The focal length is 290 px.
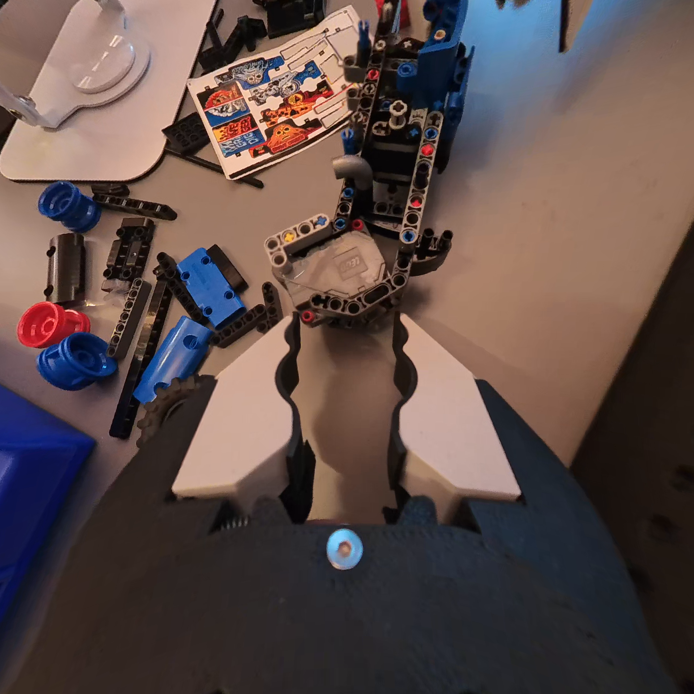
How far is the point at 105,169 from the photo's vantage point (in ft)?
0.76

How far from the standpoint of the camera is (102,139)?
24.1 centimetres

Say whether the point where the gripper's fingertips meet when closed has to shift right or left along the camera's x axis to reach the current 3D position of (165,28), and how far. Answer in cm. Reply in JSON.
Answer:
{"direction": "left", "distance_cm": 16.4}

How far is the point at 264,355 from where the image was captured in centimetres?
10.2

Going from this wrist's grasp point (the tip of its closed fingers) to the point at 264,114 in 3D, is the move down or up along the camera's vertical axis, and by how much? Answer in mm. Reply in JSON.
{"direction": "up", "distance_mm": 159}

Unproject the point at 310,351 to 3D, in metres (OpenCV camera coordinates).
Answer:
(-0.022, 0.002, 0.172)

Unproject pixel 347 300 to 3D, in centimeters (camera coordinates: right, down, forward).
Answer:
(0.0, -2.0, 12.7)

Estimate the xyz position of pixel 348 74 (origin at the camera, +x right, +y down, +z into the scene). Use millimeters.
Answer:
(1, -141, 151)

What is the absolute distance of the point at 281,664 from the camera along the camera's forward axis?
3.8cm

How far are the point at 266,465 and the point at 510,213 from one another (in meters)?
0.19

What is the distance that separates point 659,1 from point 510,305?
0.752 feet

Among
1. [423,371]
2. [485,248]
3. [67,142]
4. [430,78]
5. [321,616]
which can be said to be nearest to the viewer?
[321,616]

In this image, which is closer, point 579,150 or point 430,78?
point 430,78

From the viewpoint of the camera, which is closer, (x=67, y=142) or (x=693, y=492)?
(x=693, y=492)

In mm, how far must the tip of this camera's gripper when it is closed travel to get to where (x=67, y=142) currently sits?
300

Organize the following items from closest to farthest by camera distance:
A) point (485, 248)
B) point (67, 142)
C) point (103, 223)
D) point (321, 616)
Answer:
point (321, 616) < point (485, 248) < point (103, 223) < point (67, 142)

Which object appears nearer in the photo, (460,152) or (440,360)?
(440,360)

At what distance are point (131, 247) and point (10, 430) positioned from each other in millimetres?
131

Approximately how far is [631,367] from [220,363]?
0.22 meters

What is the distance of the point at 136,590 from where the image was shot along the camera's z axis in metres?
0.04

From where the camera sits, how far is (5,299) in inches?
8.73

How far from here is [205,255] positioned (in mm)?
191

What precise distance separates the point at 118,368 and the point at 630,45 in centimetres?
38.6

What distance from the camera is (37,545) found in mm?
160

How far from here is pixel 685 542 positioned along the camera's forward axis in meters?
0.11

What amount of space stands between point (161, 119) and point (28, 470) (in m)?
0.26

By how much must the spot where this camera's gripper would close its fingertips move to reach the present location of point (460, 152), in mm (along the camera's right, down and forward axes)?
(73, -109, 35)
